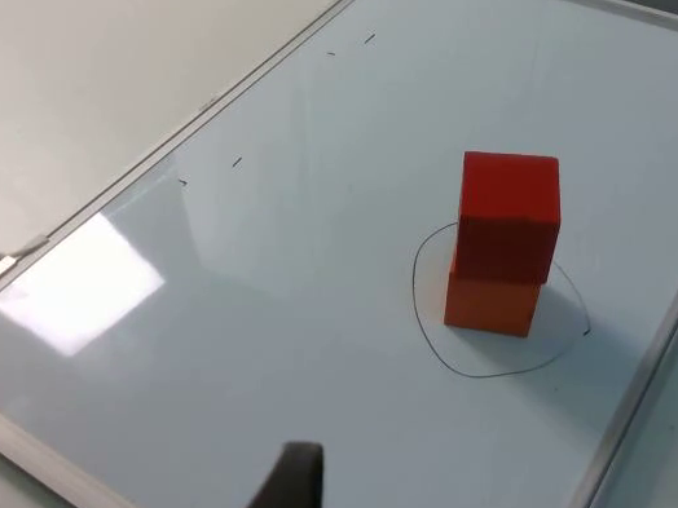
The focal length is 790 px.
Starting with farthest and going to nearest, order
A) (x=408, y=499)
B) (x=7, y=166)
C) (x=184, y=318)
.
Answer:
(x=7, y=166) > (x=184, y=318) > (x=408, y=499)

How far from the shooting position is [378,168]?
574 mm

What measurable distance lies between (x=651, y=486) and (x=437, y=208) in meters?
0.226

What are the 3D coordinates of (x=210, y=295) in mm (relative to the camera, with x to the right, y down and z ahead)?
(-82, 26, 501)

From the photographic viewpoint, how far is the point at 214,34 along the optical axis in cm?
72.0

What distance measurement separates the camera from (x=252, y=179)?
0.575m

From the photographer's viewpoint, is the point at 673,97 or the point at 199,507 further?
the point at 673,97

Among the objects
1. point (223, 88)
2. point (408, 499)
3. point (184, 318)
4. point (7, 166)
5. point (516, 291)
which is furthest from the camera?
point (223, 88)

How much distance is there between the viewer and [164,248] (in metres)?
0.532

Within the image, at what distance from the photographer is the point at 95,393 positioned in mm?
457

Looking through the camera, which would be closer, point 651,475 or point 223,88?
point 651,475

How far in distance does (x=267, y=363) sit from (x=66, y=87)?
0.349 m

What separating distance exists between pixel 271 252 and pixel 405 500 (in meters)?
0.195

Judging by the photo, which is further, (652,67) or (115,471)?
(652,67)

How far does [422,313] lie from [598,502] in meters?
0.147

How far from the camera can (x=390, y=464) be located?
413 mm

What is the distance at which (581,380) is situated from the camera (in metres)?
0.441

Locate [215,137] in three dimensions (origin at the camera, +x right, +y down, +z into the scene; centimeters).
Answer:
(-9.4, -8.9, 61.1)

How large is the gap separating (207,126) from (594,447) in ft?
1.228

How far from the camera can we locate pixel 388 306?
1.591ft

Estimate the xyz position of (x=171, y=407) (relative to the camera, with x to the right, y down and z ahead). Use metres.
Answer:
(-0.095, 0.087, 0.446)

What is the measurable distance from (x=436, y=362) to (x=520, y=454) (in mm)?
72

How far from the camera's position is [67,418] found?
44.7cm
